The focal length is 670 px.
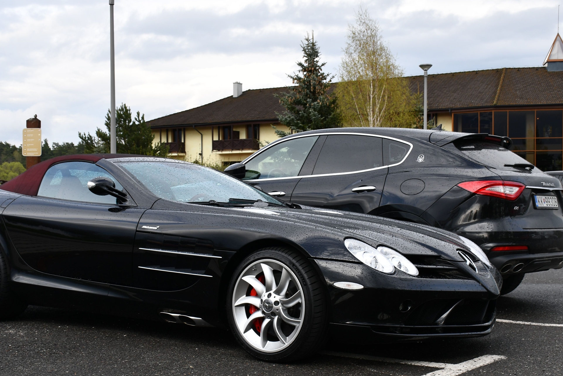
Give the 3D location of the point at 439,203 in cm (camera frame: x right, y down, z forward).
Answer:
(127, 13, 539)

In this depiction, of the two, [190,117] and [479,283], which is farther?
[190,117]

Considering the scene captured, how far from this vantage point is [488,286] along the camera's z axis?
3992 millimetres

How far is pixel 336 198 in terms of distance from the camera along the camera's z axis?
6.04m

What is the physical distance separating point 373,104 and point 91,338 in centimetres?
3696

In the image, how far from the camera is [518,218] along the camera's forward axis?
532 centimetres

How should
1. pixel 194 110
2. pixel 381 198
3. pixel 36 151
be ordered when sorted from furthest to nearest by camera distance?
pixel 194 110 > pixel 36 151 > pixel 381 198

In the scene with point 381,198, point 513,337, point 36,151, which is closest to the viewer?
point 513,337

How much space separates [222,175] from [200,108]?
53.9 metres

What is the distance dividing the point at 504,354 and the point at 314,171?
2.72 m

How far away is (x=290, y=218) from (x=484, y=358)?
149cm

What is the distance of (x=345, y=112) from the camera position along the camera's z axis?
40.5 m

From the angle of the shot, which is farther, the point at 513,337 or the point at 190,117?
the point at 190,117

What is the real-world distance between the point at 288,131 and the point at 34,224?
3817cm

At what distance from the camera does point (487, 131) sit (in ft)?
128

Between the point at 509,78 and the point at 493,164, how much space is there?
4166cm

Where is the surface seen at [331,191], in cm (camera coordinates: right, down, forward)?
(46, 3, 611)

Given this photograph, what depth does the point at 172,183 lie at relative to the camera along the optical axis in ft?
16.1

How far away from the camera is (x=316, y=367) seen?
3.88m

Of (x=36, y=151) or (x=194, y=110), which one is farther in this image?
(x=194, y=110)

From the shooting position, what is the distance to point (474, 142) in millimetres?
5815

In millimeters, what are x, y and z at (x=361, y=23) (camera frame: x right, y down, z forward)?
(4854, -9988, 40849)

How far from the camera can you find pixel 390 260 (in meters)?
3.79
